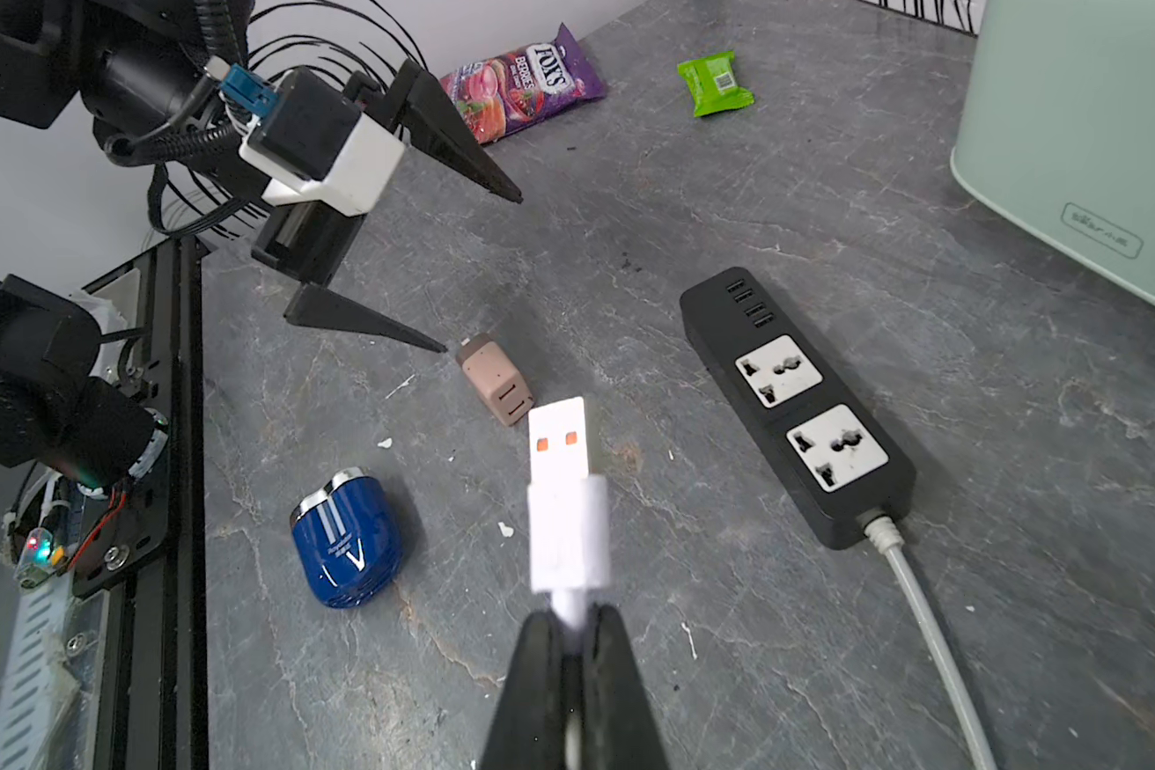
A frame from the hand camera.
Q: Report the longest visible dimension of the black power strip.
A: 15.6 centimetres end to end.
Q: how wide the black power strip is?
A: I'd say 5.4 centimetres.
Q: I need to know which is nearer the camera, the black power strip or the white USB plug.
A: Going with the white USB plug.
